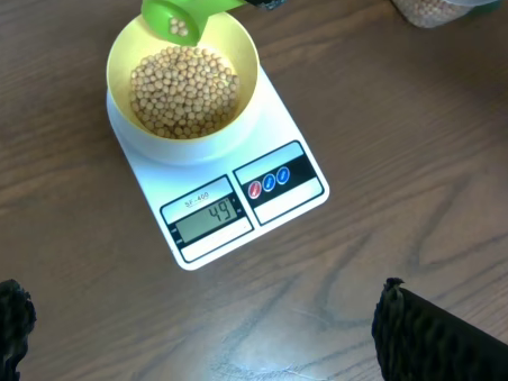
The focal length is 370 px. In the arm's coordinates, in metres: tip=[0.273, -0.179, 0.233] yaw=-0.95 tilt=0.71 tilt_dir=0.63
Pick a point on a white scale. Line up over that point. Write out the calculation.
White scale: at (221, 200)
Spot straight below the gripper: (206, 284)
Offset right in the picture ≈ 0.014 m
Offset up in the picture ≈ 0.073 m
Picture right, in the arm's axes = (cos(yaw), sin(yaw)) = (cos(-0.95), sin(-0.95)) = (0.582, -0.813)
Picture up, in the arm's axes = (-sin(yaw), cos(yaw)) = (0.813, 0.582)
Move = offset right × picture right + offset up × picture up = 0.014 × (0.582, -0.813) + 0.073 × (0.813, 0.582) = (0.067, 0.031) m
Target = tip + move = (0.273, -0.179) + (0.067, 0.031) = (0.340, -0.148) m
Length of the move = √(0.067² + 0.031²) = 0.074 m
Lined up before moving (within 0.02 m)? 0.074 ≥ 0.02, so no
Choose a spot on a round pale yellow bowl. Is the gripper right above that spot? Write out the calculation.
Round pale yellow bowl: at (227, 38)
Spot straight below the gripper: (206, 284)
Offset right in the picture ≈ 0.017 m
Offset up in the picture ≈ 0.203 m
Picture right, in the arm's axes = (cos(yaw), sin(yaw)) = (cos(-0.95), sin(-0.95)) = (0.582, -0.813)
Picture up, in the arm's axes = (-sin(yaw), cos(yaw)) = (0.813, 0.582)
Move = offset right × picture right + offset up × picture up = 0.017 × (0.582, -0.813) + 0.203 × (0.813, 0.582) = (0.175, 0.104) m
Target = tip + move = (0.273, -0.179) + (0.175, 0.104) = (0.448, -0.075) m
Length of the move = √(0.175² + 0.104²) = 0.204 m
Lined up (within 0.02 m)? 0.204 ≥ 0.02, so no
